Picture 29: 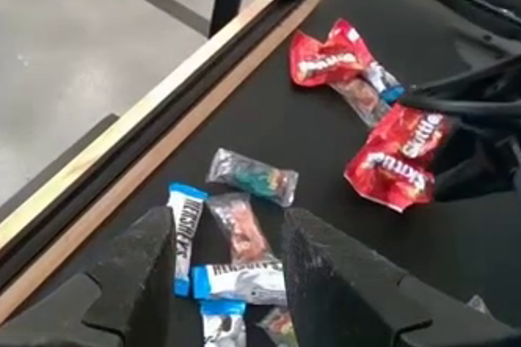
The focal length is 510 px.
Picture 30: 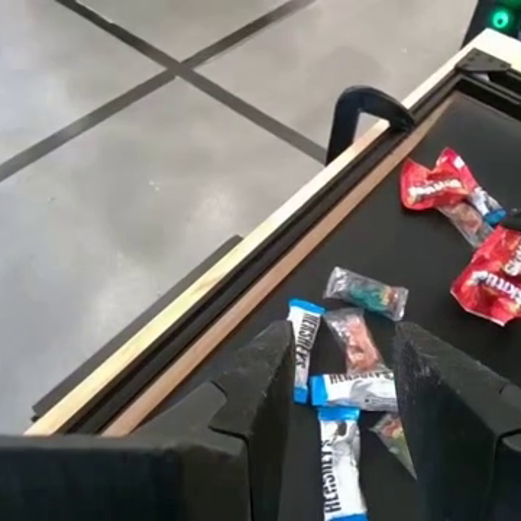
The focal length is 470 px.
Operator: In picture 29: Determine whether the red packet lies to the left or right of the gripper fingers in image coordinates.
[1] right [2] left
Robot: 1
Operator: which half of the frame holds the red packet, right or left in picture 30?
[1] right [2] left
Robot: 1
